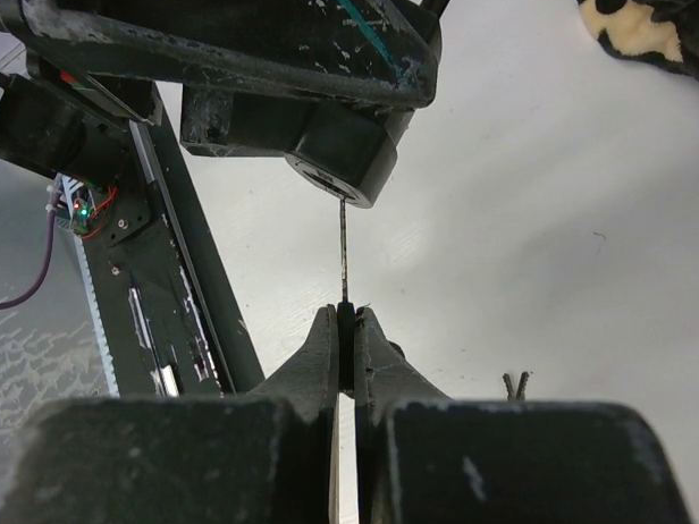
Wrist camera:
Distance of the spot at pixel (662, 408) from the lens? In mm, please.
298 mm
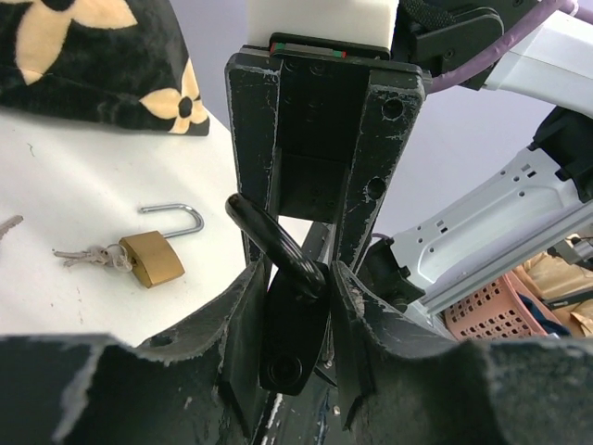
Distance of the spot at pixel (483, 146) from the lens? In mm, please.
666 mm
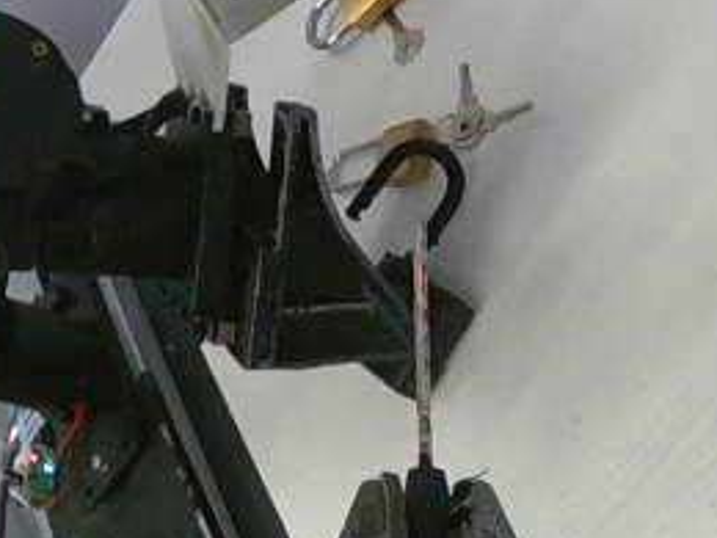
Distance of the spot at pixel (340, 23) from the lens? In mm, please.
620 mm
